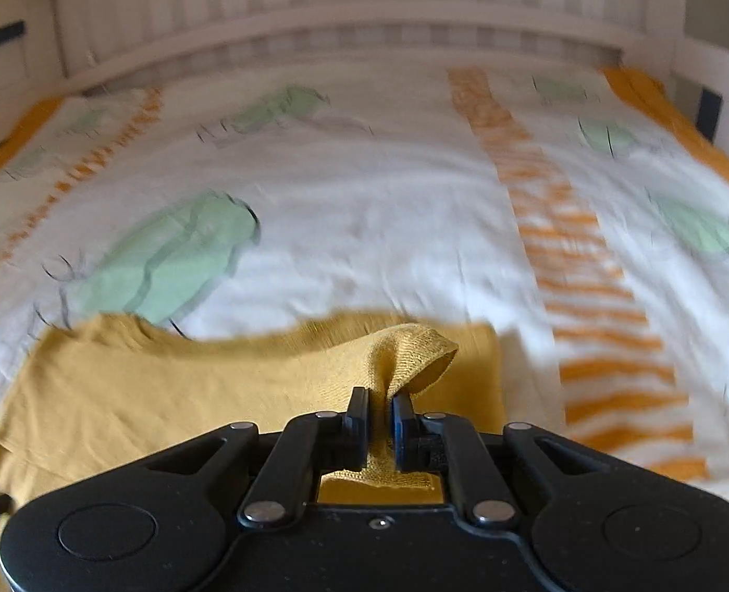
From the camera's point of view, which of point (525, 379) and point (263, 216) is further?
point (263, 216)

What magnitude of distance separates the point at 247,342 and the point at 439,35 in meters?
0.947

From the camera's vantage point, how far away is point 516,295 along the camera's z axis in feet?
0.925

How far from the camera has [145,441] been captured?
0.685 feet

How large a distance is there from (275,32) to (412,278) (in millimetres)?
910

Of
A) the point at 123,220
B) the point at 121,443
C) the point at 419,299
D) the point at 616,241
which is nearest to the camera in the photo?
the point at 121,443

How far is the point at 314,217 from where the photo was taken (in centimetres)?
39.3

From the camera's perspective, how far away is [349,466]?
99 mm

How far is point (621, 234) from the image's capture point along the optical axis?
1.103 feet

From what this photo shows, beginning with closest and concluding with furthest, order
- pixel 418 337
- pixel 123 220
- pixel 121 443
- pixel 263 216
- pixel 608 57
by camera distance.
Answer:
1. pixel 418 337
2. pixel 121 443
3. pixel 263 216
4. pixel 123 220
5. pixel 608 57

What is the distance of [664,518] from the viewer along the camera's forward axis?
0.042 m

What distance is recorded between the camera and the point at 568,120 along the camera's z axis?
0.582 metres

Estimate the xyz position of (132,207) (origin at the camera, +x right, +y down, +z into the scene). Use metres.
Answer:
(-0.343, -0.131, 0.490)

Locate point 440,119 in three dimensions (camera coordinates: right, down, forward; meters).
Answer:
(0.126, -0.301, 0.603)

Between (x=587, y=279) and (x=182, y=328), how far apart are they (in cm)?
34.3

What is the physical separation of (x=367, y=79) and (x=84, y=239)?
678 millimetres

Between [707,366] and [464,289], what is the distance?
21.2 cm

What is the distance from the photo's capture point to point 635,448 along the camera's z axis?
0.171 meters

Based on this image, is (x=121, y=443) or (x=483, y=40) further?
(x=483, y=40)

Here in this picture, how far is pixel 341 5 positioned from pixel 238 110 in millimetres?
383

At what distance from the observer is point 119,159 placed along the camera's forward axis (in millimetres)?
662

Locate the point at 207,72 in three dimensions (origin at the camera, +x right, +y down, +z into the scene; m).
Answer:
(-0.444, -0.623, 0.894)

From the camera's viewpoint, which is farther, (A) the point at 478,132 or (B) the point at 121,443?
(A) the point at 478,132
